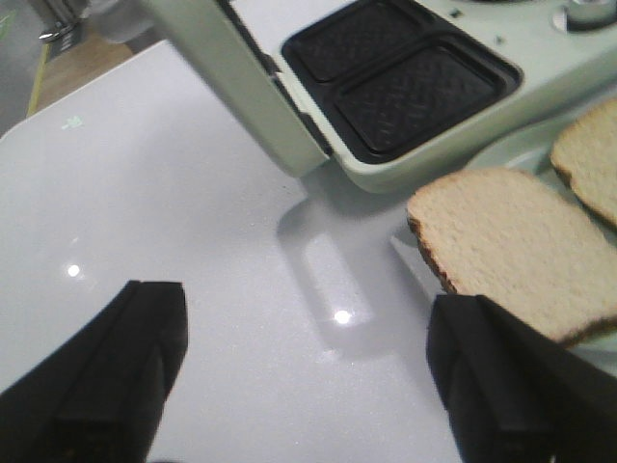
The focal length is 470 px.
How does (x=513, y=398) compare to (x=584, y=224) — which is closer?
(x=513, y=398)

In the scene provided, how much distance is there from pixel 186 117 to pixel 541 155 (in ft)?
1.372

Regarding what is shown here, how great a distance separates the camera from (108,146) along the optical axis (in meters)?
0.631

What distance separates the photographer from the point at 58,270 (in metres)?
0.504

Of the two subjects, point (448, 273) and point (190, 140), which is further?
point (190, 140)

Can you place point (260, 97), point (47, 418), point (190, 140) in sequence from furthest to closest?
point (190, 140)
point (260, 97)
point (47, 418)

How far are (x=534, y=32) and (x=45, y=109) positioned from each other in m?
0.739

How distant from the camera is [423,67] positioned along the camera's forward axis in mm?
399

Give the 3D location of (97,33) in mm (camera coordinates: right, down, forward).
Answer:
(-122, -102, 276)

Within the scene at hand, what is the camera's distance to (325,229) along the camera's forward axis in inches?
15.74

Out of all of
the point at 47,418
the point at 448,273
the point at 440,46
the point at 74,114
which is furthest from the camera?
the point at 74,114

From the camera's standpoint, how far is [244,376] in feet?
1.126

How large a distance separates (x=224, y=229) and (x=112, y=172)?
0.736 ft

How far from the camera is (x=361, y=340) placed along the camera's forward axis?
1.066ft

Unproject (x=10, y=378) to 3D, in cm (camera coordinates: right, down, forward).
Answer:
(-27.3, 15.4, 43.4)

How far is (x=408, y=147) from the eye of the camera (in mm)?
340

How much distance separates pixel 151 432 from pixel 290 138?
8.74 inches

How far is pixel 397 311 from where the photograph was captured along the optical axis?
328 mm

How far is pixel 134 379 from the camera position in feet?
0.257

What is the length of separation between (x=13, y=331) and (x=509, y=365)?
0.516 m

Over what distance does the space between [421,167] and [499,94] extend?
0.075 meters

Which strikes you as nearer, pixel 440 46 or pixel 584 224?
pixel 584 224

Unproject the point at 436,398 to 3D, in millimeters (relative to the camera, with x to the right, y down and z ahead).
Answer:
(76, 113, 284)
